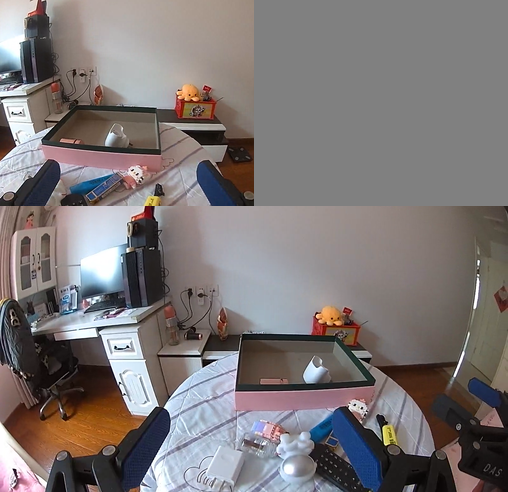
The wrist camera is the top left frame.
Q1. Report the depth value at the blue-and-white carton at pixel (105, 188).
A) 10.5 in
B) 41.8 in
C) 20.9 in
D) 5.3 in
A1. A

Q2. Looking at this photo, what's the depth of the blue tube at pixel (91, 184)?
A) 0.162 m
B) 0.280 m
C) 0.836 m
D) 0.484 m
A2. B

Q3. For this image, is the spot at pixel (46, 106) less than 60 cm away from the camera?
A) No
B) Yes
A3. A

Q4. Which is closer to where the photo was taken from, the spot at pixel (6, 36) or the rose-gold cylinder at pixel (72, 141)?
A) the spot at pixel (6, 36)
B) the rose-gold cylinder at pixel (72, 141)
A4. B

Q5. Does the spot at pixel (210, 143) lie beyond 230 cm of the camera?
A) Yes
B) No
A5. B

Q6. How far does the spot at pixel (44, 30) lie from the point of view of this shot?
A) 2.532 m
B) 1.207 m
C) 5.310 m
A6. B

